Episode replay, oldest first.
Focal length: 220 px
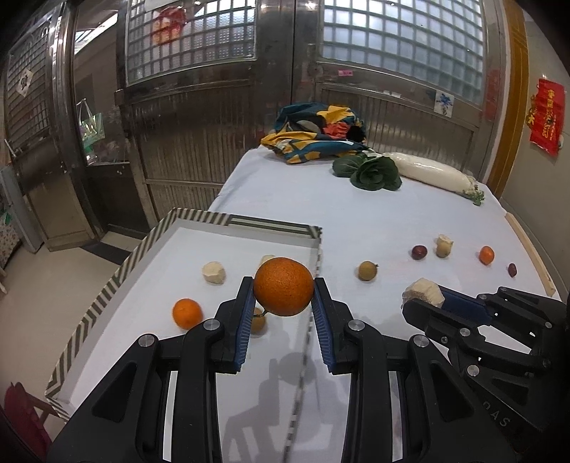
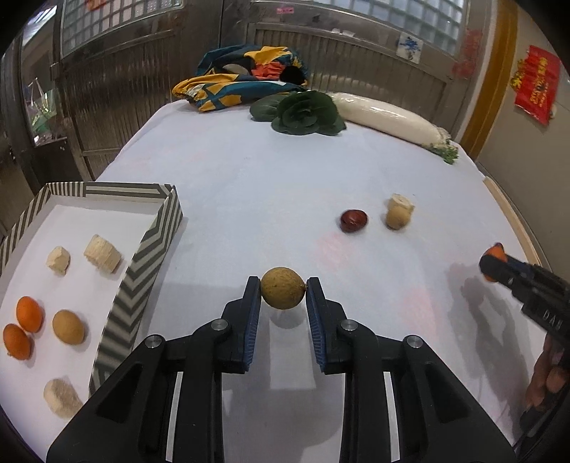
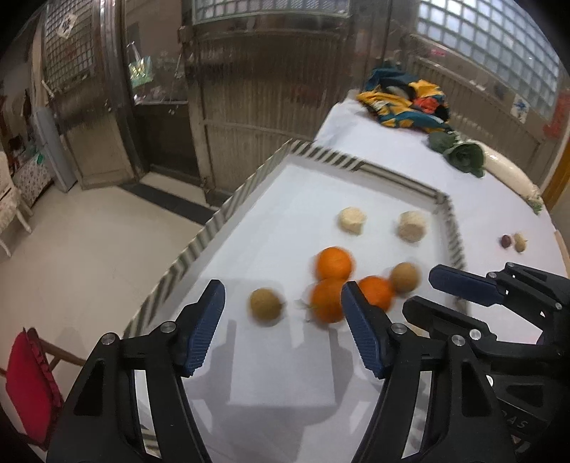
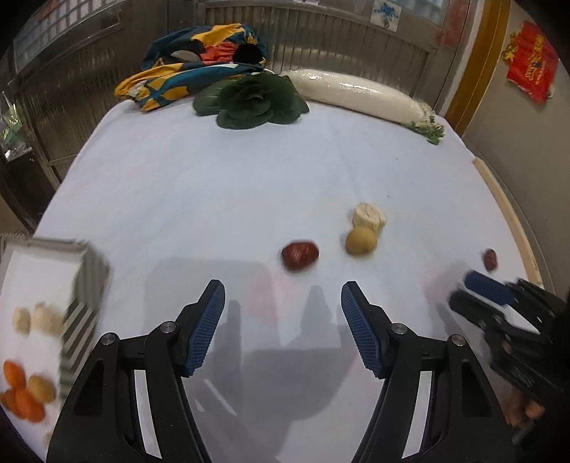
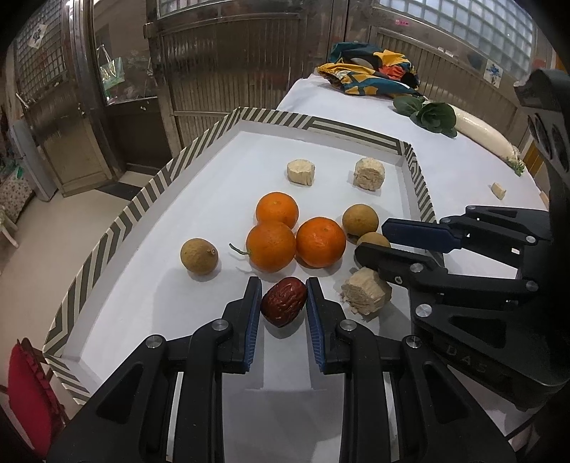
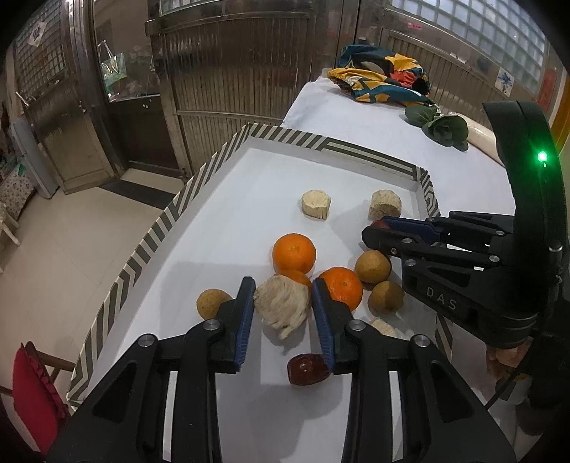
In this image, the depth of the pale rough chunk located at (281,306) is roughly 108 millimeters.
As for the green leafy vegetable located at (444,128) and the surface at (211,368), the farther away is the green leafy vegetable located at (444,128).
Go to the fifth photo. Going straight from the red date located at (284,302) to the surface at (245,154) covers 185 millimeters.
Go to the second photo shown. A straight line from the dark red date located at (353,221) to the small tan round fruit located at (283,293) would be 110 millimeters long.
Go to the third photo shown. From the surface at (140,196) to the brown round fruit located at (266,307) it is 1668 millimeters.
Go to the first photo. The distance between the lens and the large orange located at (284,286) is 100 millimeters.
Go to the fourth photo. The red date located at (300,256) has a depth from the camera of 153 millimeters.
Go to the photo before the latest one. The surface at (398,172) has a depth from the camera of 232 millimeters.
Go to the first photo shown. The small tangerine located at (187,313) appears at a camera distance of 186 millimeters.
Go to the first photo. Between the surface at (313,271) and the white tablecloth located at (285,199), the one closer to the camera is the surface at (313,271).
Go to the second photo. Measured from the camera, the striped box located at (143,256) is 123 millimeters away.
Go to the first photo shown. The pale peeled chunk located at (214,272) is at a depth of 238 millimeters.
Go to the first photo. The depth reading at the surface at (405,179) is 511 millimeters.
